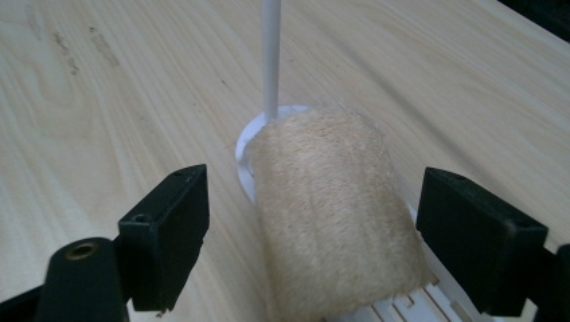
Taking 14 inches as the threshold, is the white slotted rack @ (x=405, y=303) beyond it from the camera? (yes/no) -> No
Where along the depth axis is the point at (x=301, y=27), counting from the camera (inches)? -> 9.4 inches
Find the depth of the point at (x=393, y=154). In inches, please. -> 7.3 inches
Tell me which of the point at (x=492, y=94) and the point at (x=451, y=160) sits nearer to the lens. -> The point at (x=451, y=160)
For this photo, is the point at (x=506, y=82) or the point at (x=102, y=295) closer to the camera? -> The point at (x=102, y=295)
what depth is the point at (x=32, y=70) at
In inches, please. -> 8.1 inches
